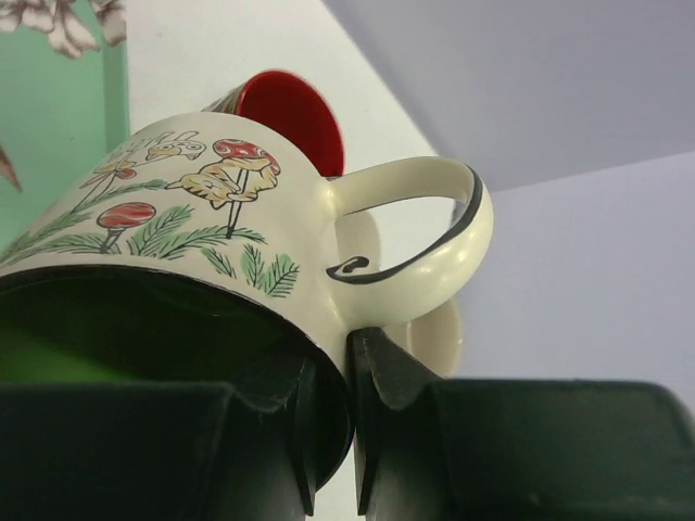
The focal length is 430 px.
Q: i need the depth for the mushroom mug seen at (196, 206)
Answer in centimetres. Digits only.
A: 10.0
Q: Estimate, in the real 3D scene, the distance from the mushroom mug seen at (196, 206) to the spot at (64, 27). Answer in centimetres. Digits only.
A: 30.4
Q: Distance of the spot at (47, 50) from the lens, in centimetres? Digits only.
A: 29.3
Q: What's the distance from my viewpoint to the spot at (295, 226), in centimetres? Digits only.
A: 11.6
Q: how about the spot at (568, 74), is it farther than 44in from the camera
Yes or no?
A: no
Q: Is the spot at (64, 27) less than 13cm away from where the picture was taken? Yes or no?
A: no
